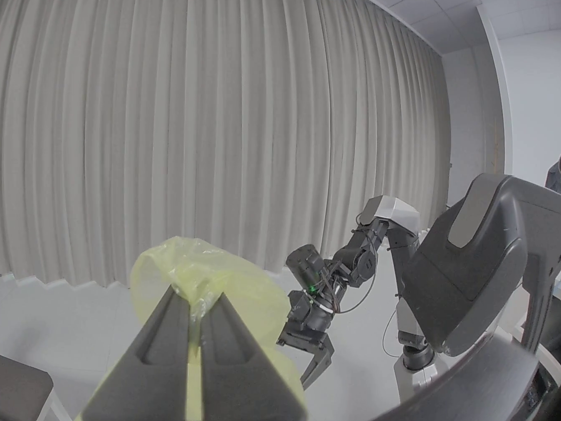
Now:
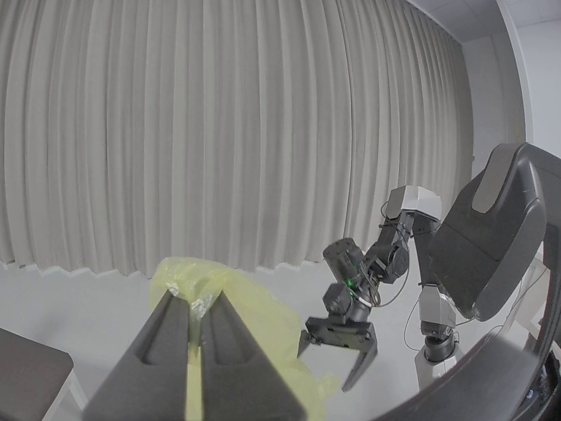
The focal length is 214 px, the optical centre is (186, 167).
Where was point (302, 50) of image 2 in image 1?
[284, 61]
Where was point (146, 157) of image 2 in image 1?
[125, 165]
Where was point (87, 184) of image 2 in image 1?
[64, 193]
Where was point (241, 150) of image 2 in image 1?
[222, 159]
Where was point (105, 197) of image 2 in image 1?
[83, 206]
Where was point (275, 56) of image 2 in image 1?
[257, 66]
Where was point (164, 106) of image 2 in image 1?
[144, 114]
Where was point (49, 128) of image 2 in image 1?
[26, 133]
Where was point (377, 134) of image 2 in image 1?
[355, 144]
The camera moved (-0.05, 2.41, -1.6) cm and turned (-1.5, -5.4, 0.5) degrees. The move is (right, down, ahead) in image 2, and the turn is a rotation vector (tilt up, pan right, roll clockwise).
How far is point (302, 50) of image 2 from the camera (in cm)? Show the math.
In image 1: (284, 61)
Lens distortion: too large to triangulate
Depth ≈ 128.0 cm
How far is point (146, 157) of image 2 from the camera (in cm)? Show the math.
In image 1: (125, 165)
Lens distortion: small
Without the rotation = (125, 165) rotated by (1.5, 5.4, -0.5) degrees = (146, 160)
Parallax in y = 160 − 157 = 3 px, too small to triangulate
Depth ≈ 136.5 cm
